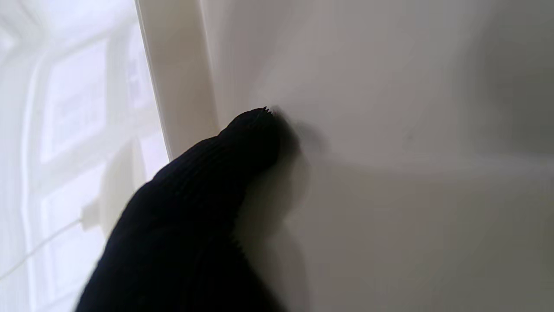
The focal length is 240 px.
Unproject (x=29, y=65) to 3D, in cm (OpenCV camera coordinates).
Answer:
(-46.5, -18.0, 44.5)

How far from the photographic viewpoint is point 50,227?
11.19 inches

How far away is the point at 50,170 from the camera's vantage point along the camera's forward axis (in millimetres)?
315

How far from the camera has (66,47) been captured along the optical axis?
424 millimetres

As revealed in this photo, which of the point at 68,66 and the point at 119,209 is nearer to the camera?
the point at 119,209

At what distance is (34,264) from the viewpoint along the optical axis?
0.923 feet

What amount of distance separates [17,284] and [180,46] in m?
0.374

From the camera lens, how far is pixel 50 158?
1.059 feet

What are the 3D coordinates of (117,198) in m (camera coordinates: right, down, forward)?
(-0.166, 0.042, 0.256)

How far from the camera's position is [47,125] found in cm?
35.2

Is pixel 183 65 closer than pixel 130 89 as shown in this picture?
Yes

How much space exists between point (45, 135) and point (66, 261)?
0.202m

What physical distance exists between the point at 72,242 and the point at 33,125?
9.24 inches

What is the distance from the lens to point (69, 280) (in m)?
0.251

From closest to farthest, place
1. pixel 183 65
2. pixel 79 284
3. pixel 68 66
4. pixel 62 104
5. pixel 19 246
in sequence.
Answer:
pixel 183 65
pixel 79 284
pixel 19 246
pixel 62 104
pixel 68 66

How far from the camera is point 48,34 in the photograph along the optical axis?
1.533 feet

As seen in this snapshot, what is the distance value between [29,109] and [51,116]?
0.251 ft

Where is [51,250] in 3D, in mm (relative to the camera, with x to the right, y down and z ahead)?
(-257, 107, 273)

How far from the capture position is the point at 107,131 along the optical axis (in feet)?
0.992

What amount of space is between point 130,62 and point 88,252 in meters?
0.259

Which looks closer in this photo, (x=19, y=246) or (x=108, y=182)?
(x=108, y=182)

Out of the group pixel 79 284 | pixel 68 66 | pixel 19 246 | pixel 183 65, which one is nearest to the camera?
pixel 183 65

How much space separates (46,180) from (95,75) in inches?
6.63
